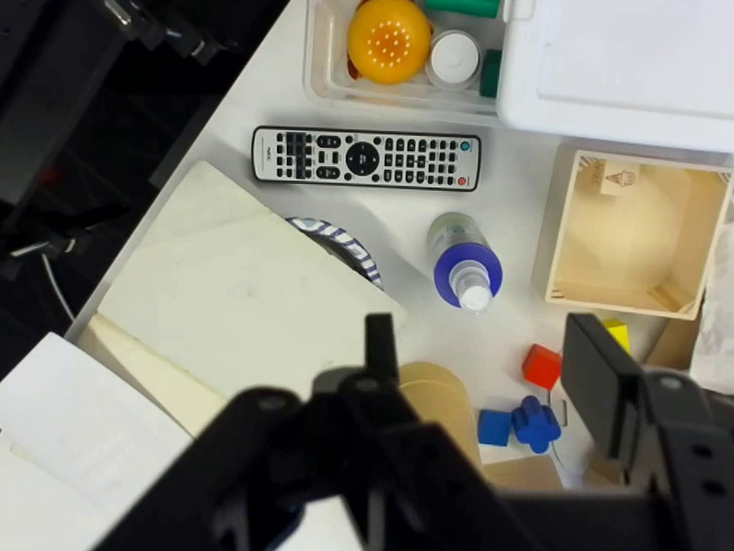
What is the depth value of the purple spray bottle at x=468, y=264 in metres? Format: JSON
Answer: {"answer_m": 0.456}
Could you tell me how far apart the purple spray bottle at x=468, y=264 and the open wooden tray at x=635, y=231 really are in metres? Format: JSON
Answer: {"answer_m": 0.224}
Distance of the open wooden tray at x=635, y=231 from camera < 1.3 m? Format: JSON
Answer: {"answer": true}
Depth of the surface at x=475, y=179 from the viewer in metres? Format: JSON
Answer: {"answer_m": 0.566}
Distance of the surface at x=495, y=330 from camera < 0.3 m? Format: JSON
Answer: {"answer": false}
